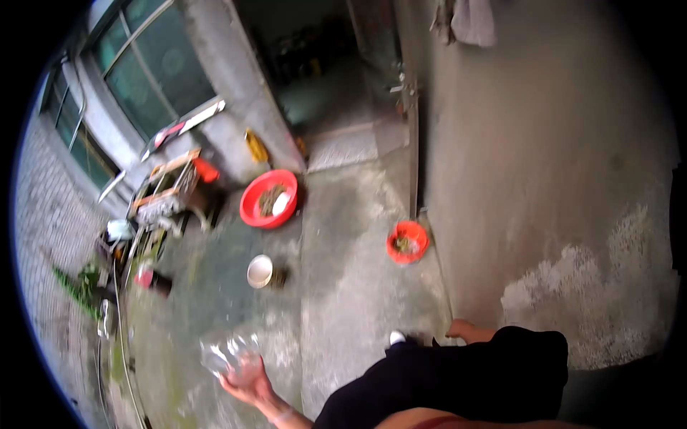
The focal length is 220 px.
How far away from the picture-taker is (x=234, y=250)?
189.2cm

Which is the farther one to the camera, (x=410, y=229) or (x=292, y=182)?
(x=292, y=182)

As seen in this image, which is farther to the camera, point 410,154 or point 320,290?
point 320,290

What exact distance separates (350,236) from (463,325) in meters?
1.199

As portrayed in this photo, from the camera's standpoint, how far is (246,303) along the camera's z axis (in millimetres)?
1524

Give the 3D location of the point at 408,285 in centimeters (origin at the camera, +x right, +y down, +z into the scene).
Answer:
(37.5, 44.2, 135.2)

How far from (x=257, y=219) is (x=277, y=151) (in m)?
0.659

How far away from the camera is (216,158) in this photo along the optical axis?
1816 mm

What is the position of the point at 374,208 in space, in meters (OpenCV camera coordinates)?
(0.191, -0.081, 1.773)

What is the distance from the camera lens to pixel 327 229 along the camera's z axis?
1.750 meters

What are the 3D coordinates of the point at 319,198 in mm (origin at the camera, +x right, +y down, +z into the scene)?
(-278, -175, 1941)

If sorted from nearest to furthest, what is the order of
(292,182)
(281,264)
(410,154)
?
(410,154) → (281,264) → (292,182)

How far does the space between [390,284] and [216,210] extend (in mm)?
1958

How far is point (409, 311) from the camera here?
1245 millimetres

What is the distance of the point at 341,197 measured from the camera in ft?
6.299

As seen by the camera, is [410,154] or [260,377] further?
[410,154]

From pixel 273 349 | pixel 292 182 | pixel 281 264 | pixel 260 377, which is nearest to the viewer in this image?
pixel 260 377

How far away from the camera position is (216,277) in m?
1.745

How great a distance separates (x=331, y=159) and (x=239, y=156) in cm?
92.4

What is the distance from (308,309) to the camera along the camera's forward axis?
4.631 feet

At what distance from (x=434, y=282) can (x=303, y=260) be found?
968 millimetres

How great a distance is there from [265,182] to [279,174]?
158 mm

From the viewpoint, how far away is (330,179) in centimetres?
202.2
